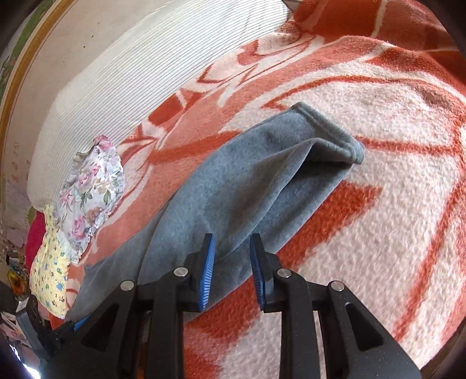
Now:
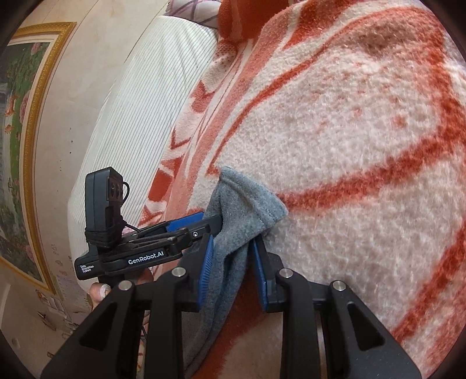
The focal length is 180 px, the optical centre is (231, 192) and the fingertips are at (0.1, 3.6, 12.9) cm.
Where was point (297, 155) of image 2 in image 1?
[376, 122]
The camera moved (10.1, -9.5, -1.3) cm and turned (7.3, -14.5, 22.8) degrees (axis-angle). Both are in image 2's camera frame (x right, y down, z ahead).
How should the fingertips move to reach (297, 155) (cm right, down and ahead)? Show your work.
Same point in image 1: (376, 122)
Lens distortion: too large to triangulate
Estimated depth ≈ 12.0 cm
Right of the camera ≈ 4.7 cm
Down from the camera ≈ -2.6 cm
Offset = (right, down, depth) - fingertips = (4.7, -2.6, 12.0) - (0.1, 3.6, 12.9) = (4.6, -6.2, -0.9) cm
If I closed now, would that point be between the fingertips? no
